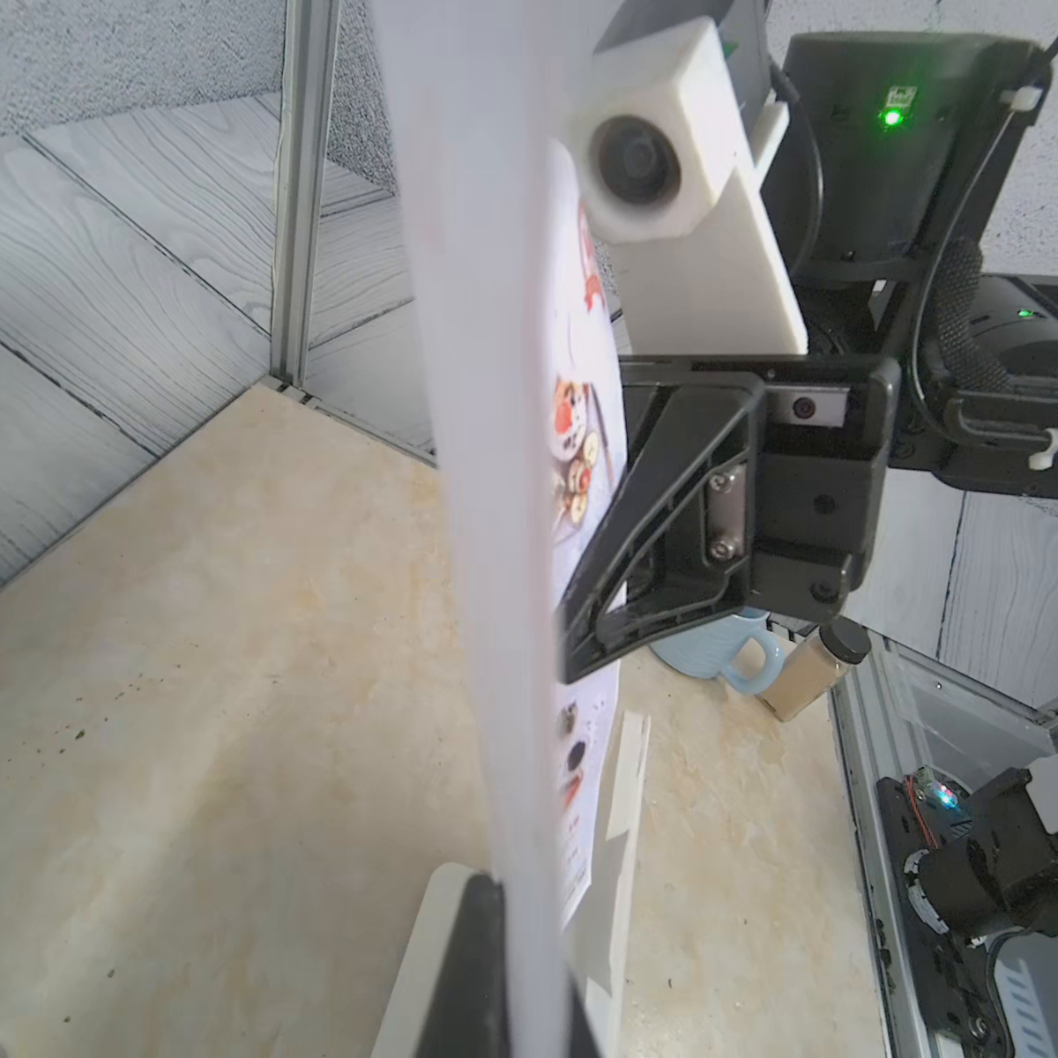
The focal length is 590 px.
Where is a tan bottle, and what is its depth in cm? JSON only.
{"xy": [839, 644], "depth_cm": 52.2}
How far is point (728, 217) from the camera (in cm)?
13.2
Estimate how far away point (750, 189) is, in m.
0.126
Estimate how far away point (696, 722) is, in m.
0.542
